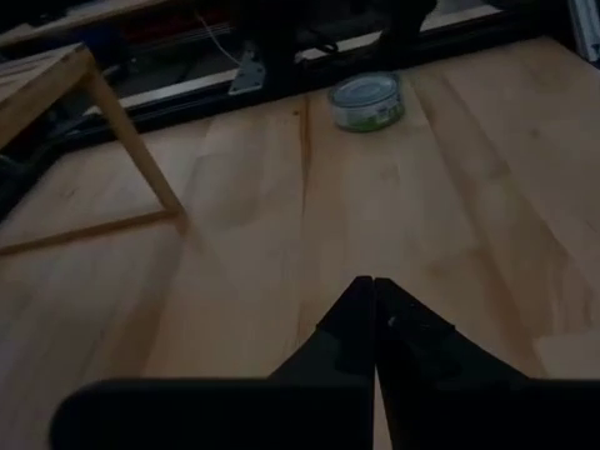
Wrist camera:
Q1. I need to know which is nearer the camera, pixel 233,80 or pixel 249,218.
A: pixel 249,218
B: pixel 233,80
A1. A

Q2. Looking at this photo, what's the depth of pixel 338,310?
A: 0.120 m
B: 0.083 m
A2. B

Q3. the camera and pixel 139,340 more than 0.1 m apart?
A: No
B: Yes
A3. B

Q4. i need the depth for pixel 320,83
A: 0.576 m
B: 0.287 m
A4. A

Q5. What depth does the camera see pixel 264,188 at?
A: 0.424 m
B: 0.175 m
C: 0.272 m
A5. A

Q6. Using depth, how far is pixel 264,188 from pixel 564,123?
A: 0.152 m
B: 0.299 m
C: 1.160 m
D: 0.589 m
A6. B

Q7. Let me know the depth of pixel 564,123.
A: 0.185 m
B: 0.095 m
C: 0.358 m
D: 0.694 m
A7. C

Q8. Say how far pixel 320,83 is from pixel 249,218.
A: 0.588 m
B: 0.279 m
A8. B

